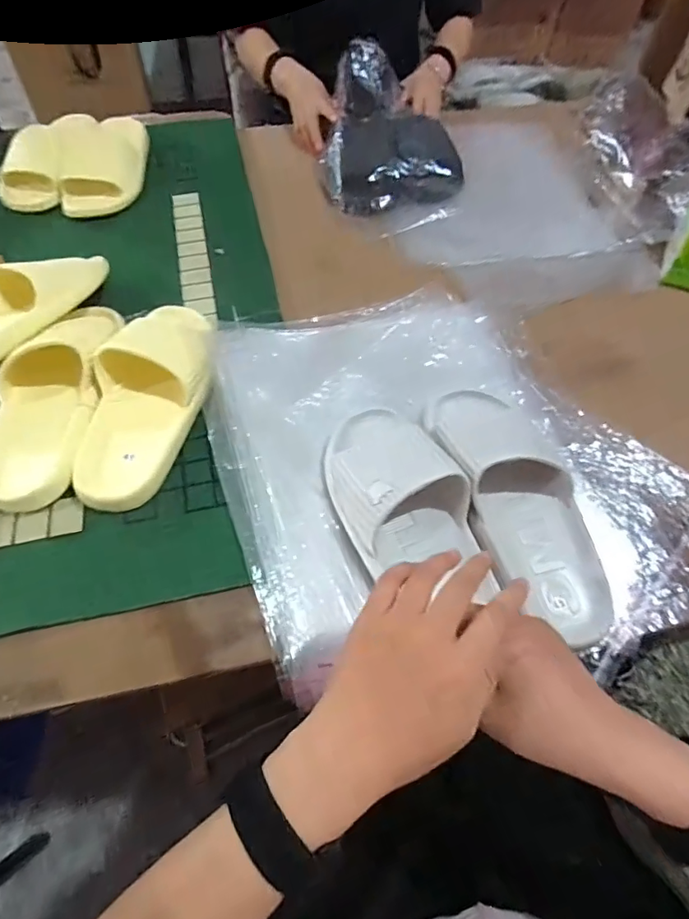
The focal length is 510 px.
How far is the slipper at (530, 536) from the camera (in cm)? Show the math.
Opposite edges: (472, 392), (586, 648)
Real size parallel to the image plane ≈ 26.0 cm
Size in the image = √((586 − 472)² + (648 − 392)²) = 280 px
Depth = focal length × real size ÷ size in the image = 510 × 26.0 ÷ 280 = 47.4 cm
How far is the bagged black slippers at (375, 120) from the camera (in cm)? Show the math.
Opposite edges: (370, 38), (370, 216)
Real size parallel to the image plane ≈ 27.7 cm
Size in the image = 216 − 38 = 178 px
Depth = focal length × real size ÷ size in the image = 510 × 27.7 ÷ 178 = 79.4 cm
